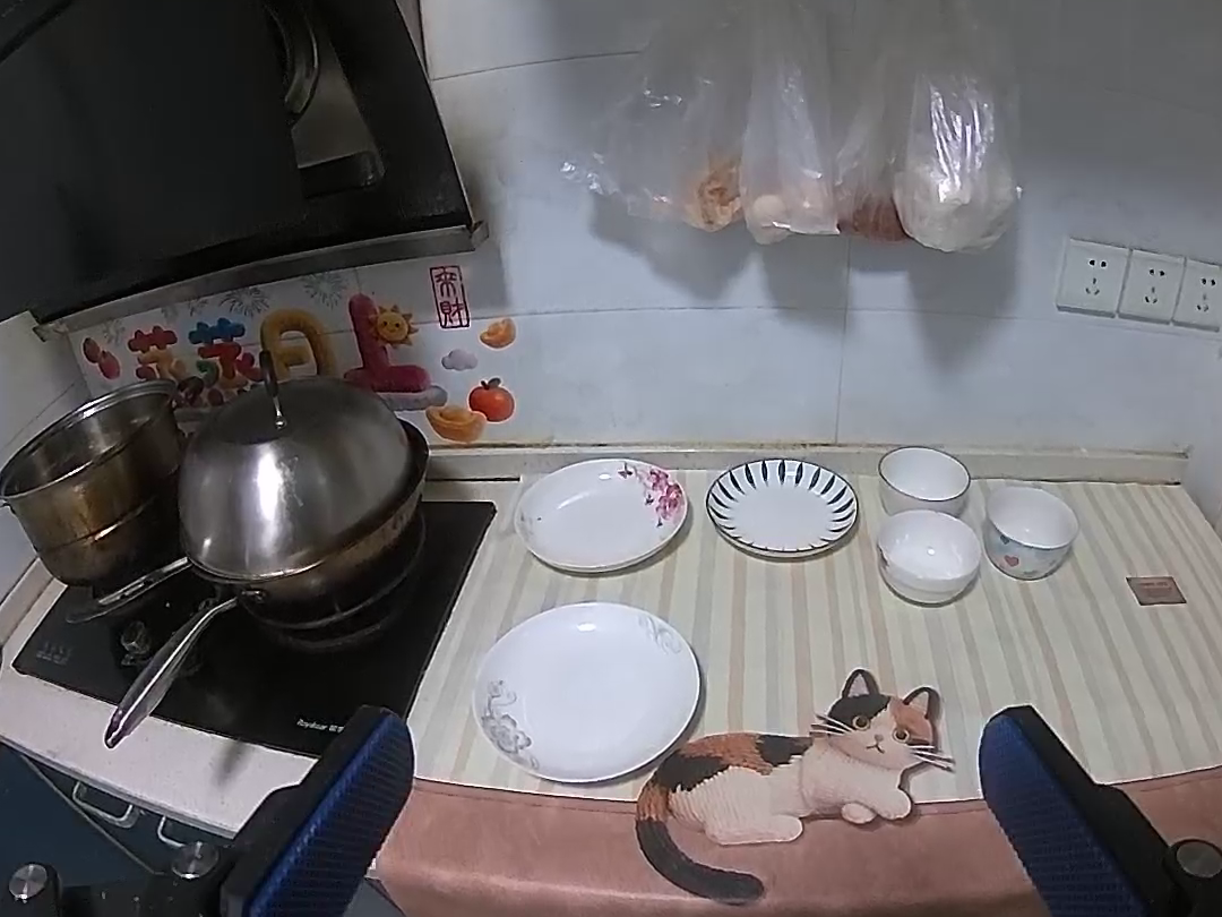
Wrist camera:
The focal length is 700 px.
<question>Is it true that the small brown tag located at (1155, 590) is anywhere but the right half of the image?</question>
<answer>No</answer>
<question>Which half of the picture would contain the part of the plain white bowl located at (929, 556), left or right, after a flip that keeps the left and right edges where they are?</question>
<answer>Right</answer>
